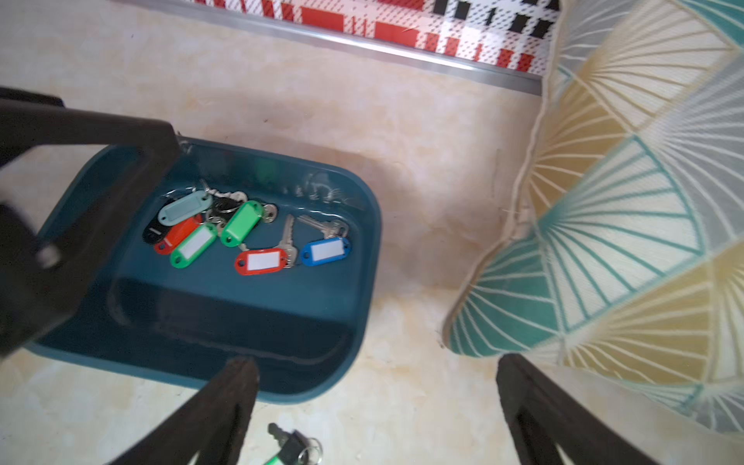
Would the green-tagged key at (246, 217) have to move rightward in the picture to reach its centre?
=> yes
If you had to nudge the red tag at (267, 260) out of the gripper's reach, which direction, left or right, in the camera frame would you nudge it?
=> left
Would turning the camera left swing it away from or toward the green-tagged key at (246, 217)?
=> toward
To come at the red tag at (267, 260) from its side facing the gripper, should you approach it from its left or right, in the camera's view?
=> right
